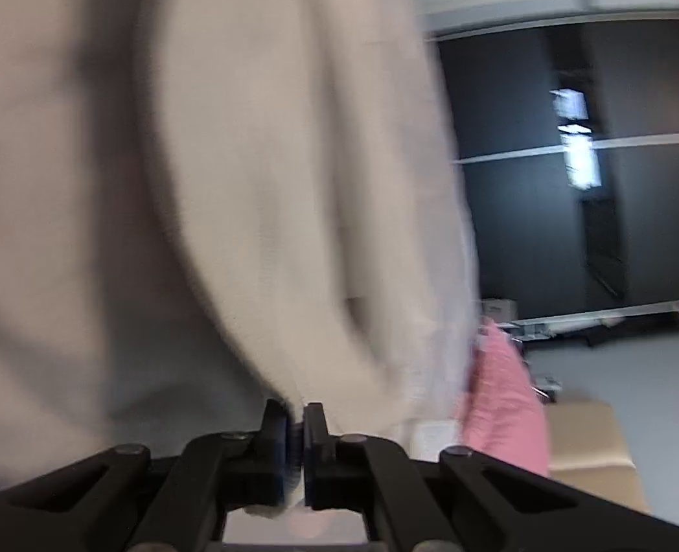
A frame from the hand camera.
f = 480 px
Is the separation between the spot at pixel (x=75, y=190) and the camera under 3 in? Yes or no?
no
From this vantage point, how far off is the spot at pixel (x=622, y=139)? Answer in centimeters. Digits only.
225.9
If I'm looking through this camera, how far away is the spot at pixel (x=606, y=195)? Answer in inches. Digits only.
92.8
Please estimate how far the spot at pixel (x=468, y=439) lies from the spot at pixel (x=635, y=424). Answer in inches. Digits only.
49.4
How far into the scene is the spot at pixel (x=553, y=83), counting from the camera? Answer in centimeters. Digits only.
232.5
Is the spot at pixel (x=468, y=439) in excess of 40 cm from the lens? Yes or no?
yes
